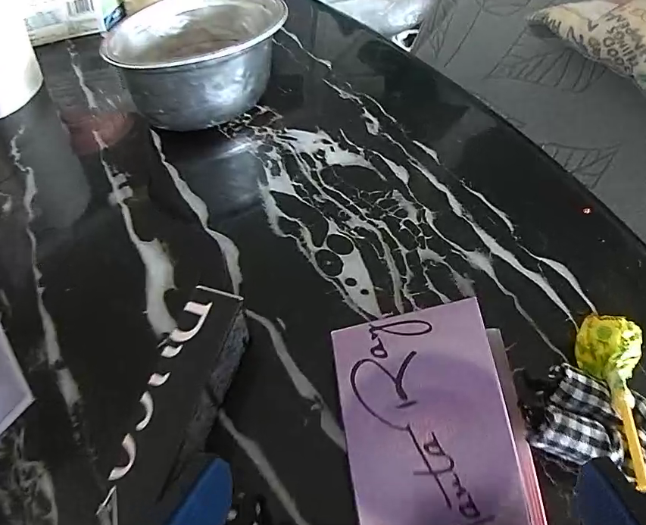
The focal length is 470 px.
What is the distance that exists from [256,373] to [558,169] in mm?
192

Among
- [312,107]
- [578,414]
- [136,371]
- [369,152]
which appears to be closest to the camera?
[578,414]

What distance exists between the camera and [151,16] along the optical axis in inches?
9.24

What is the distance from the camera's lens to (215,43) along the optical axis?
0.873ft

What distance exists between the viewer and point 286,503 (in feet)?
0.446

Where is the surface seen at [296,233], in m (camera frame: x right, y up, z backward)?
(-0.012, 0.012, -0.200)

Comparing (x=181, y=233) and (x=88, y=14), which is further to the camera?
(x=88, y=14)

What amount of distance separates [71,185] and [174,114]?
0.223 ft

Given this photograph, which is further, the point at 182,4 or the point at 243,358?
the point at 182,4

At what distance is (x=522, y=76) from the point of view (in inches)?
14.90

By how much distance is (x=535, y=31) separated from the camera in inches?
12.67

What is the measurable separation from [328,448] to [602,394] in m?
0.097

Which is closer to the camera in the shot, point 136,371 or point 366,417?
point 366,417

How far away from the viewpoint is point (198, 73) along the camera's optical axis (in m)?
0.200

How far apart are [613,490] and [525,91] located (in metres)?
0.387

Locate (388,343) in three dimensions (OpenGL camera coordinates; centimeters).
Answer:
(2.1, -2.6, -14.6)

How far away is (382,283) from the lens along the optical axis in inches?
7.28

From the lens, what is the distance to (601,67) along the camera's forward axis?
12.65 inches

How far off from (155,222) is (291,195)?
65mm

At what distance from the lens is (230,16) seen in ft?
0.824

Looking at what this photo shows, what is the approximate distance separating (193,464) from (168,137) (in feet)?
0.627

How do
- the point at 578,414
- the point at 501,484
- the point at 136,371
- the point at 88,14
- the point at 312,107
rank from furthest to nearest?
1. the point at 88,14
2. the point at 312,107
3. the point at 136,371
4. the point at 578,414
5. the point at 501,484

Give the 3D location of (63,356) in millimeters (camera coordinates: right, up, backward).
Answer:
(-108, -34, -168)
